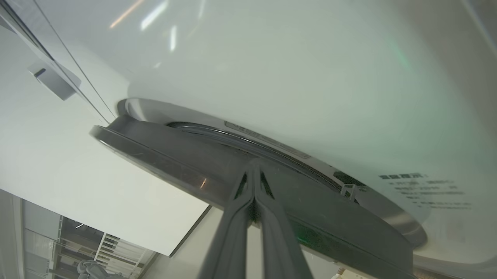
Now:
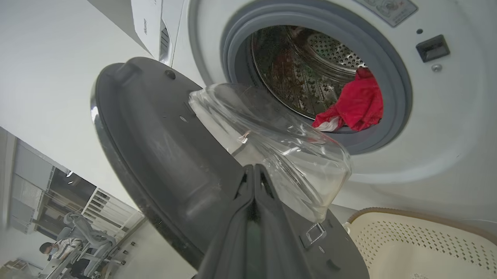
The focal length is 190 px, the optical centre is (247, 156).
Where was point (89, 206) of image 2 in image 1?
[101, 248]
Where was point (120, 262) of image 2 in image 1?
out of view
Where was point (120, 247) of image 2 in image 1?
out of view
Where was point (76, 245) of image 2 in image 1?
out of view
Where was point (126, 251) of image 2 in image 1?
out of view
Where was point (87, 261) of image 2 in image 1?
out of view
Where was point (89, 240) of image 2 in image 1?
out of view
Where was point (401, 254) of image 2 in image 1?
out of view
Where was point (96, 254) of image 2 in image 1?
out of view
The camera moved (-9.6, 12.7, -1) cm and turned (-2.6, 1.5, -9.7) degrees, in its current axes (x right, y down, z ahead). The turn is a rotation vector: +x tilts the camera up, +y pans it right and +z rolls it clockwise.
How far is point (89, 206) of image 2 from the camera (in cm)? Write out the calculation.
In image 1: (101, 248)
Lens distortion: small
With the camera's turn undone = (101, 248) rotated by (2.6, -1.5, 9.7) degrees = (83, 213)
Parallax in y = 213 - 206 = 7 px, too small to triangulate
Depth by eye: about 310.3 cm
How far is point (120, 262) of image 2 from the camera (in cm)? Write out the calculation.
In image 1: out of view, so can't triangulate
Depth by eye: about 258.9 cm
